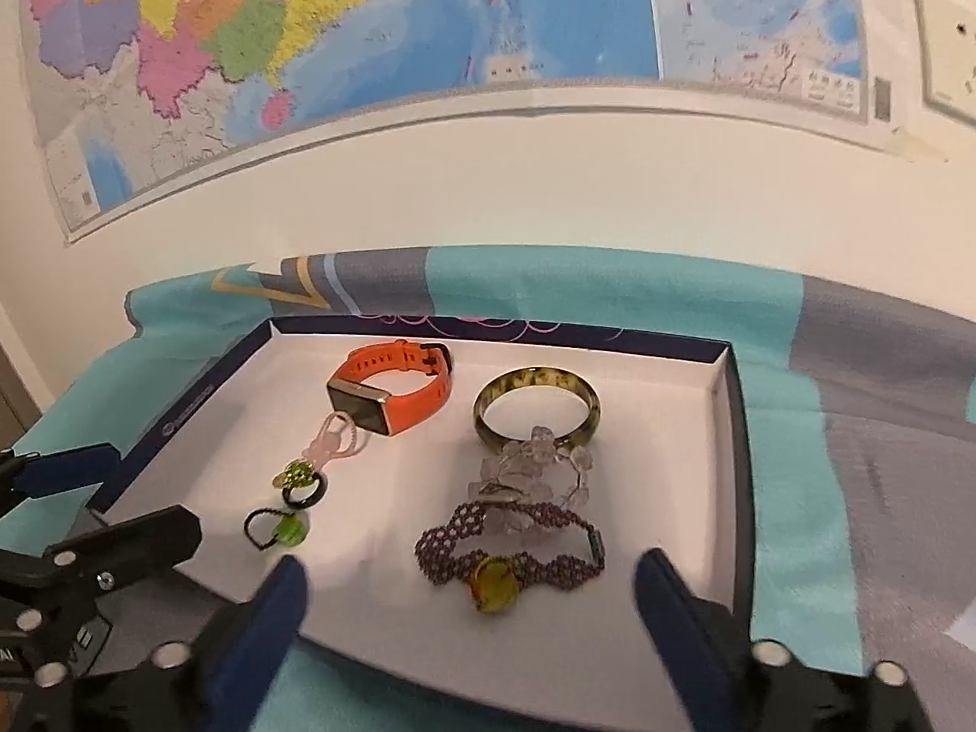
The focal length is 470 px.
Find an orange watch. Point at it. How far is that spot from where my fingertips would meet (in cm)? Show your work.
Where the fingertips would meet: pixel (472, 565), depth ≈ 12.9 cm
Orange watch: pixel (382, 412), depth ≈ 22.6 cm
Forward = object depth − fingertip depth = 22.6 − 12.9 = 9.7 cm
Right of the fingertips ≈ -4.3 cm
Down from the fingertips ≈ -4.8 cm
Distance = √(forward² + right² + down²) = √(9.7² + (-4.3)² + (-4.8)²) = 11.6 cm
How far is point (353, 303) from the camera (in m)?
0.362
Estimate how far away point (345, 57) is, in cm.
24.1
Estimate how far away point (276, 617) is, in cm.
8.4
